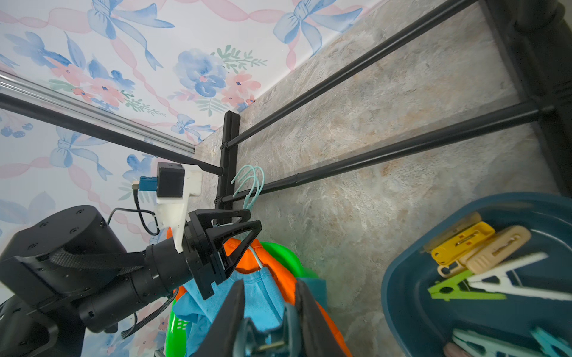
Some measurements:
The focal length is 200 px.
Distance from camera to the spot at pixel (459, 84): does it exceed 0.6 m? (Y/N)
N.
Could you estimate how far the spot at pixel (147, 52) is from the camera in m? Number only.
0.501
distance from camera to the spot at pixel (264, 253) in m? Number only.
0.269
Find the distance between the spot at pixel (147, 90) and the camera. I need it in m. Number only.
0.618
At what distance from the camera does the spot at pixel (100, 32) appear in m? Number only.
0.459
